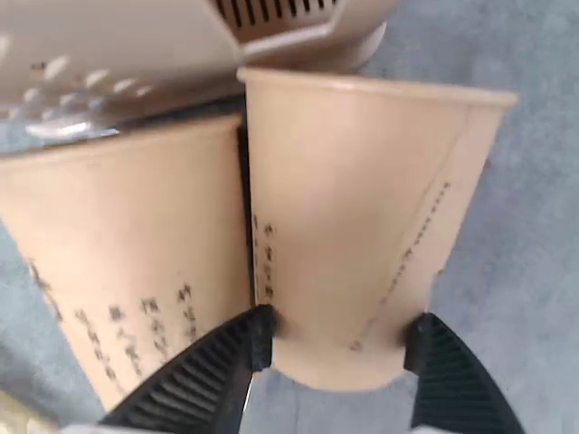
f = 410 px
**Question:** How far back from the lens is point (520,60)? Roughly is fine.
**Answer:** Its depth is about 133 mm.

**Question:** Less than 80 mm between the lens and point (61,418)? True or false?
**Answer:** False

**Question:** Measure the straight-line distance from point (359,223) to point (555,311). Roughly is fine.
**Answer:** approx 124 mm

**Question:** Is the distance from the camera to point (555,227) smaller than the distance from the camera to point (359,223)? True or false?
**Answer:** False

